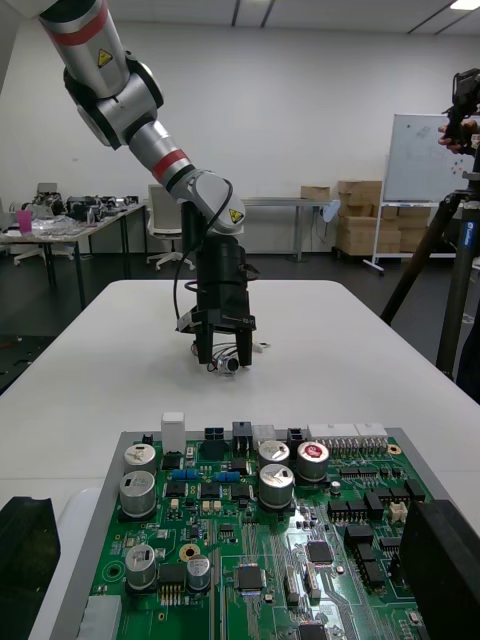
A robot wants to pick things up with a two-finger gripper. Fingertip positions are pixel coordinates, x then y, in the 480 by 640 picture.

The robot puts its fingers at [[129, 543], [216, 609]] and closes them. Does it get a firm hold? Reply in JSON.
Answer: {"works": true}

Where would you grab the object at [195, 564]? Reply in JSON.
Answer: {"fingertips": [[94, 542], [256, 614]]}

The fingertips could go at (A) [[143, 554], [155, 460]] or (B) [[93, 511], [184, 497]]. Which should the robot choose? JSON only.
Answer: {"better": "B", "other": "blocked"}

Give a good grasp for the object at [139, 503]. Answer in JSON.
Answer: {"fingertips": [[99, 509], [177, 494]]}

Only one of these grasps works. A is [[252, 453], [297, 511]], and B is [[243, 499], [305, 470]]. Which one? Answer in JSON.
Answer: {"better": "A", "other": "blocked"}

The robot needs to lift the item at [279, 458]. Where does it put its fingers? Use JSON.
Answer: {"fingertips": [[270, 535], [273, 438]]}

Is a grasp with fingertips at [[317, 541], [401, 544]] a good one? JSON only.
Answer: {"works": true}

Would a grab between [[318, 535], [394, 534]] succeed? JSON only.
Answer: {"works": true}

